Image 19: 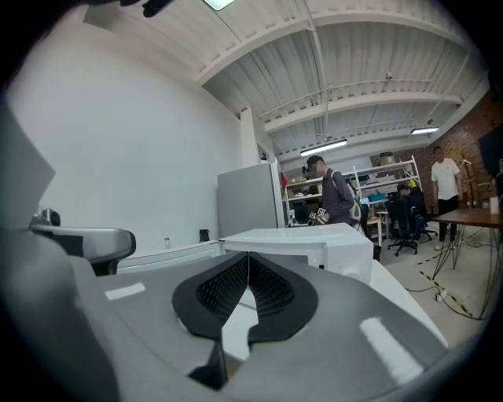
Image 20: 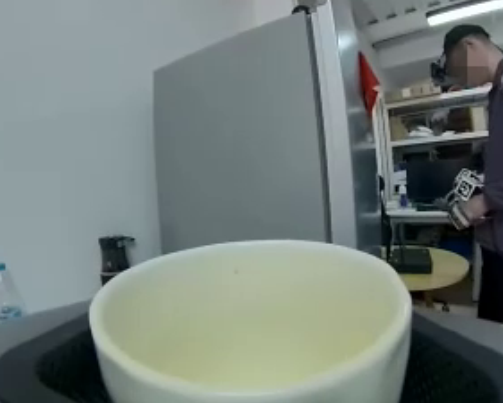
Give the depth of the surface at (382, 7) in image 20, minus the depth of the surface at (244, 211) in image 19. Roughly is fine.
139 cm

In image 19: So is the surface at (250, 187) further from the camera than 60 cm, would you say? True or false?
true

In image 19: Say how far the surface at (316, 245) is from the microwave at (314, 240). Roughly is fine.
around 3 cm

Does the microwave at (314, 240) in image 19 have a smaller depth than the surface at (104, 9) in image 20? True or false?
true

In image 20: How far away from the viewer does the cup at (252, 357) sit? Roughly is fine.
around 12 cm

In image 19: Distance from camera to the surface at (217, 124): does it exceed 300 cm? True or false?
false

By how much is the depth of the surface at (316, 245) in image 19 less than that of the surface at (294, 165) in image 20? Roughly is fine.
28 cm

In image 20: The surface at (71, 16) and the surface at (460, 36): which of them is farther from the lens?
the surface at (460, 36)

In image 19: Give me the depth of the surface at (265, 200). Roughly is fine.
around 86 cm

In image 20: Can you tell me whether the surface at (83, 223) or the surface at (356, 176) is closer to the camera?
the surface at (356, 176)

